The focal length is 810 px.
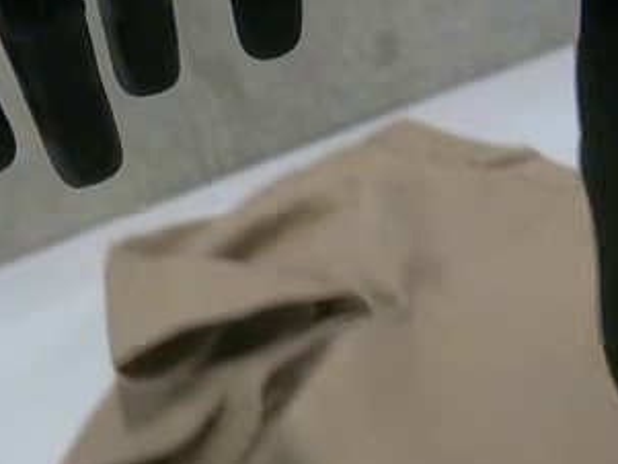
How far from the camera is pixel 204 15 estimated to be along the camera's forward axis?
76.9 centimetres

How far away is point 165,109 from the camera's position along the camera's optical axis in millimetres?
773

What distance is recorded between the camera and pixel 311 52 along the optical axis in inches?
32.15

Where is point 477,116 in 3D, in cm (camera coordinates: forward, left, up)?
(75.6, -15.3, 10.4)

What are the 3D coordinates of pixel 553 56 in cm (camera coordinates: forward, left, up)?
(90.4, -26.3, 18.7)

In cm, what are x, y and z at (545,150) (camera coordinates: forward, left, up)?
(60.8, -17.3, 5.8)

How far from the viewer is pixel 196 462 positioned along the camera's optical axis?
12.58 inches

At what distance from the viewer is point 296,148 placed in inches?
32.77

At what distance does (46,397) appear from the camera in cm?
44.7

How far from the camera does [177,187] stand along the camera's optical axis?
0.793 m

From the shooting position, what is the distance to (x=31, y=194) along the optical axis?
741 mm

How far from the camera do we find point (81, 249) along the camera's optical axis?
72.0 cm
